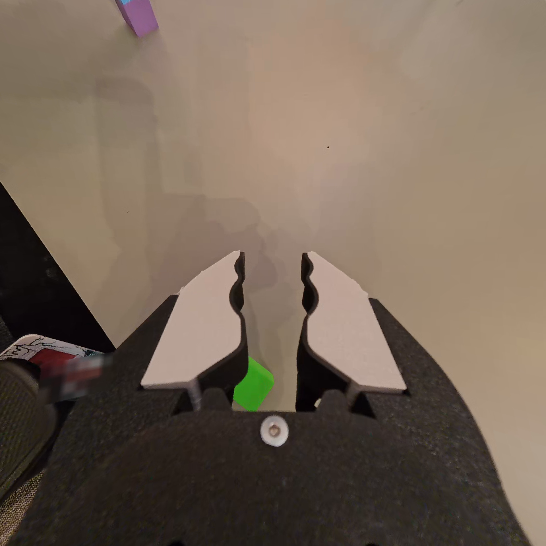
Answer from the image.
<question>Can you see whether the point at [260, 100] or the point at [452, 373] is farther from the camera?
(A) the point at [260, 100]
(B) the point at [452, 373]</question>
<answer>A</answer>
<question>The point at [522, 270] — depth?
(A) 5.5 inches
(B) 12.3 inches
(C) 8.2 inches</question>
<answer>C</answer>
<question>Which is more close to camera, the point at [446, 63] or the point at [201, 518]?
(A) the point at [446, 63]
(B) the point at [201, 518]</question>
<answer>B</answer>
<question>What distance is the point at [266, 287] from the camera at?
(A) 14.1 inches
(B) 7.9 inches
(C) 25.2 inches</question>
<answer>B</answer>
